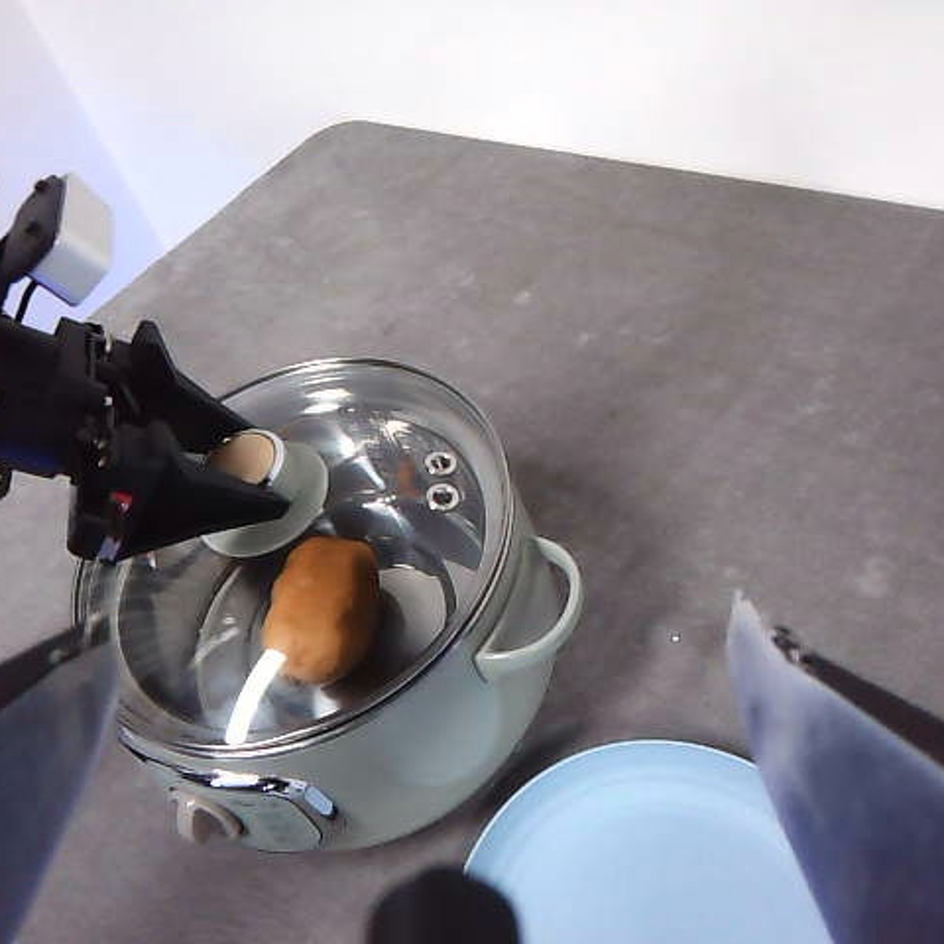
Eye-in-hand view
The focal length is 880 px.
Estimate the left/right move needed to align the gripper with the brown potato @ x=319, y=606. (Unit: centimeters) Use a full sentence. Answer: Seen from the wrist camera, the brown potato @ x=319, y=606 is offset from the fingertips by 6cm left.
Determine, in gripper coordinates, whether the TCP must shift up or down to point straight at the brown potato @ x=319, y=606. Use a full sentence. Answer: In the gripper frame, pointing straight at the brown potato @ x=319, y=606 requires the gripper to move down.
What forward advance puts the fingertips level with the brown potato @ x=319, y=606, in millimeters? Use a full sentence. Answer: The forward distance from the fingertips along the approach axis to the brown potato @ x=319, y=606 is 298mm.
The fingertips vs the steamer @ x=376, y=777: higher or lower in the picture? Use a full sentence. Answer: The fingertips are higher in the picture.
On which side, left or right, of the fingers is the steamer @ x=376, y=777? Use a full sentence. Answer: The side of the gripper that the steamer @ x=376, y=777 is on is the left.
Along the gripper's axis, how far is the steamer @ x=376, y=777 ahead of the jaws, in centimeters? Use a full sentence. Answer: The approach depth from the fingertips to the steamer @ x=376, y=777 is about 22cm.
